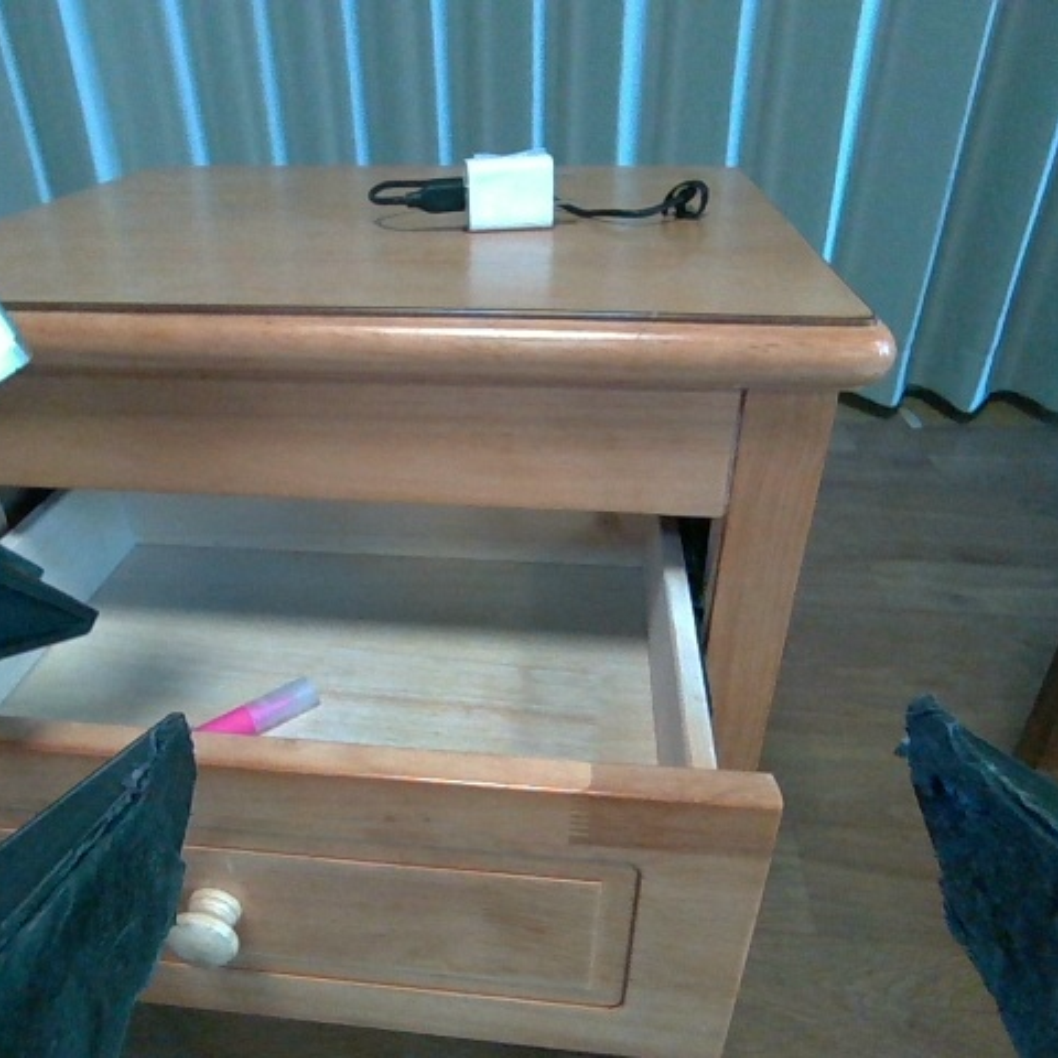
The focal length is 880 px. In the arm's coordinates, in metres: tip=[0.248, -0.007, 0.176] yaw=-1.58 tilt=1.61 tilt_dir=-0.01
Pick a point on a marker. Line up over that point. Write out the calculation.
Marker: at (254, 710)
Where the gripper would land: below the image
Error right in the image ≈ -0.119 m
Error up in the image ≈ 0.258 m
Image right, in the arm's axes = (cos(yaw), sin(yaw)) = (cos(-1.58), sin(-1.58)) = (-0.009, -1.000)
Image up, in the arm's axes = (-sin(yaw), cos(yaw)) = (1.000, -0.009)
Move = error right · image right + error up · image up = -0.119 · (-0.009, -1.000) + 0.258 · (1.000, -0.009) = (0.259, 0.117) m
Goal = tip + move = (0.248, -0.007) + (0.259, 0.117) = (0.507, 0.110) m
Distance to move = √(0.259² + 0.117²) = 0.284 m
Already lined up (within 0.02 m)? 0.284 ≥ 0.02, so no
